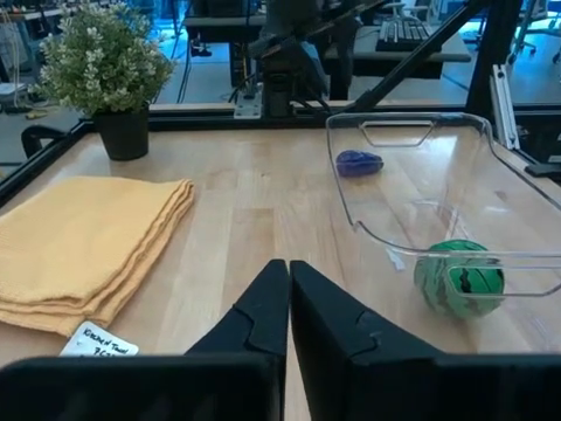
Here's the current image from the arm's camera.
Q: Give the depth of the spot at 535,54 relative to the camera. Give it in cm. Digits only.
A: 421.8
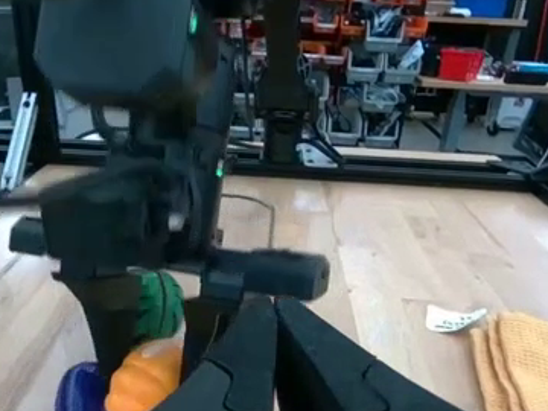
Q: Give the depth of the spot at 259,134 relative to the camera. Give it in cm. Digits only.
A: 82.4
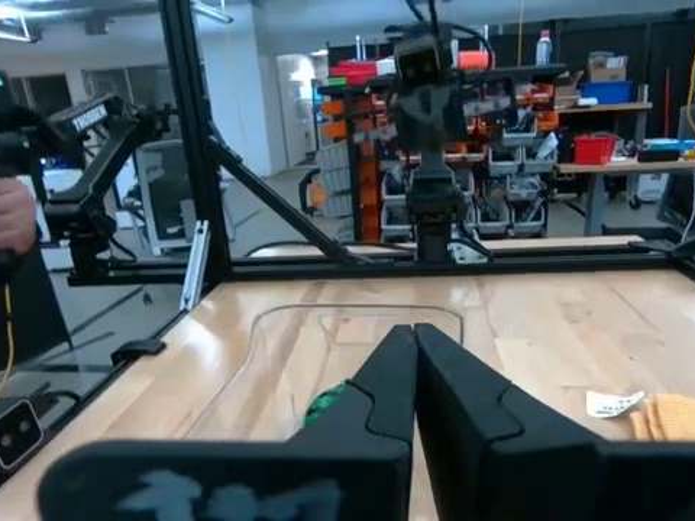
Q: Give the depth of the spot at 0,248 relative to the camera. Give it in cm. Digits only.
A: 48.0
